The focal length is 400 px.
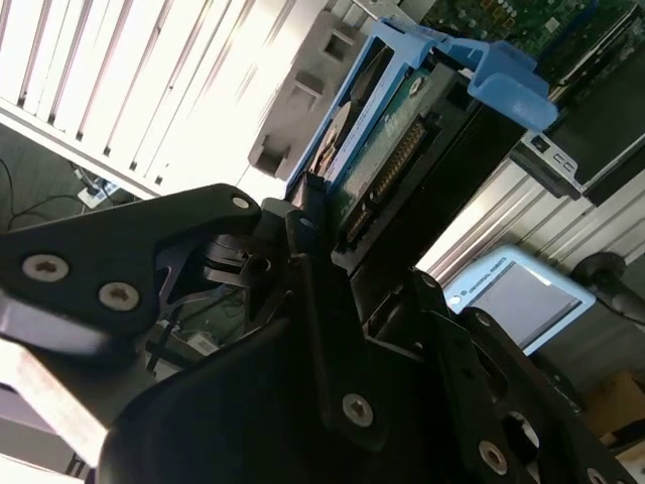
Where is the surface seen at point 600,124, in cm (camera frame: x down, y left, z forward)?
(-12.8, -31.1, 43.9)

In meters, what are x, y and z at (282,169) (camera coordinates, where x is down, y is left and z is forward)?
(-0.099, 0.053, 0.563)

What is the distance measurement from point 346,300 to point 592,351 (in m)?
2.31

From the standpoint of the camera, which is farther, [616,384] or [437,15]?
[616,384]

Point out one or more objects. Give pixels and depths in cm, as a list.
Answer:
- slats [132, 92]: 52.5 cm

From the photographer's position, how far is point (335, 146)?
0.18 metres

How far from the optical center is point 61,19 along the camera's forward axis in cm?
48.1

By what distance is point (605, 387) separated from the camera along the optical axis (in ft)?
6.60

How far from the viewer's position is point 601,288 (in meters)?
0.64

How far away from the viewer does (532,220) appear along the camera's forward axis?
61.4 cm

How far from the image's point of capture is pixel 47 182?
4.962ft

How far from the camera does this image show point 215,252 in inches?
4.13

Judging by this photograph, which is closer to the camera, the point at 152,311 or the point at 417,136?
the point at 152,311

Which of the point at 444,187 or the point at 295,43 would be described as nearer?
the point at 444,187

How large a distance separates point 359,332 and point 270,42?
489mm

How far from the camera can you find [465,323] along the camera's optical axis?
11.9 centimetres

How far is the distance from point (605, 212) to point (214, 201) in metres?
0.68

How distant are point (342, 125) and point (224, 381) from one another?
0.14m
